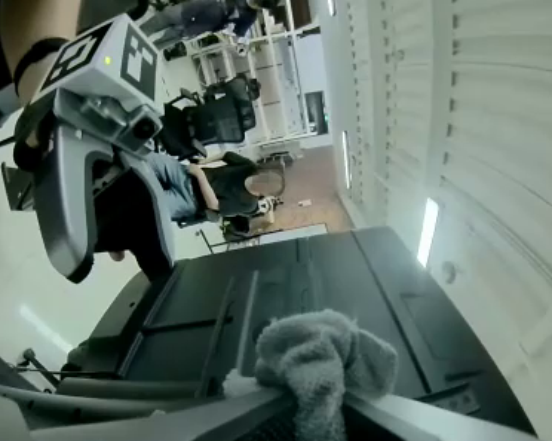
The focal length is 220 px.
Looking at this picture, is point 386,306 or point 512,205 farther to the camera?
point 512,205

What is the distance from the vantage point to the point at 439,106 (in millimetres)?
1702

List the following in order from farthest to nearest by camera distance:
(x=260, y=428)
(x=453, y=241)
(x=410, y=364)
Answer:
(x=453, y=241) > (x=410, y=364) > (x=260, y=428)

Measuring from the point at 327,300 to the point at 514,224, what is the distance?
1.735 meters

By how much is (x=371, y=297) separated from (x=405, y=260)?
0.151 meters

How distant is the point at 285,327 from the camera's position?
3.85 inches

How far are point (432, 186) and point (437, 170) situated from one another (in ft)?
0.614

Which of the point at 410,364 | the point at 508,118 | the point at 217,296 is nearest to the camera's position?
the point at 410,364

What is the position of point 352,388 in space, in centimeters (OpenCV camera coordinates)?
(3.2, 7.4, 7.7)

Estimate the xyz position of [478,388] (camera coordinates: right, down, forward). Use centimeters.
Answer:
(23.8, 19.1, 14.9)

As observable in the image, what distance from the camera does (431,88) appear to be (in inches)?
65.62

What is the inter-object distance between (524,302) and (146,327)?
6.742 feet

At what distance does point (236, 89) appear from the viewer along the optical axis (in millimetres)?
3331

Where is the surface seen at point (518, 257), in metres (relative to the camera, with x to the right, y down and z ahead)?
(1.678, 0.161, 1.013)

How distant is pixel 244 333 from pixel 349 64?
17.859 feet

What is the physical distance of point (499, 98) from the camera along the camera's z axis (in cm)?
107.9

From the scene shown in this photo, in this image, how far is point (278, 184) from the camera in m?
1.921

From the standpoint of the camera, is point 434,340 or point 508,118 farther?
point 508,118

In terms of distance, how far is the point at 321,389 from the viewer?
0.237 ft

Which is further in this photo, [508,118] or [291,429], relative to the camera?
[508,118]

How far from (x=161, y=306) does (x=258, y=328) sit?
0.343 meters

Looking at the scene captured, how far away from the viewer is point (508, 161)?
3.588ft

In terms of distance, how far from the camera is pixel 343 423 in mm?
64
